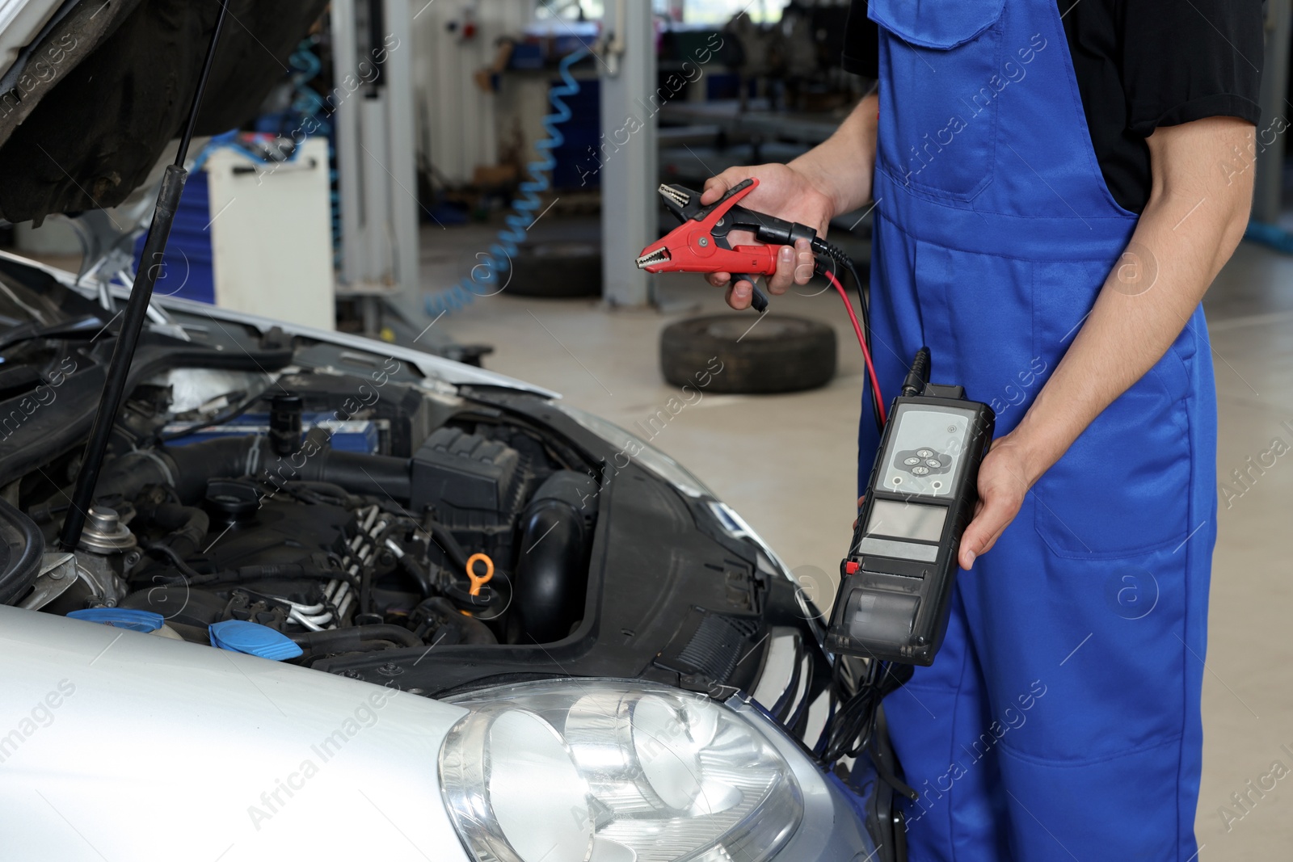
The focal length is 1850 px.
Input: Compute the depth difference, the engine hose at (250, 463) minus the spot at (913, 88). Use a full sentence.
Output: The engine hose at (250, 463) sits deeper in the scene than the spot at (913, 88), by 29 cm.
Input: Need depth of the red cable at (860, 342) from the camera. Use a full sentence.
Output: From where the picture was taken, the red cable at (860, 342) is about 150 cm away.
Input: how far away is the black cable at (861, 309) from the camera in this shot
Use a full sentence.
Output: The distance from the camera to the black cable at (861, 309) comes out to 154 cm.
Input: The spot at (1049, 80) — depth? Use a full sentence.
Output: By my estimate, the spot at (1049, 80) is 138 cm from the camera.
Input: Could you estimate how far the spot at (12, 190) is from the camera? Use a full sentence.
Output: The camera is separated from the spot at (12, 190) by 151 cm.
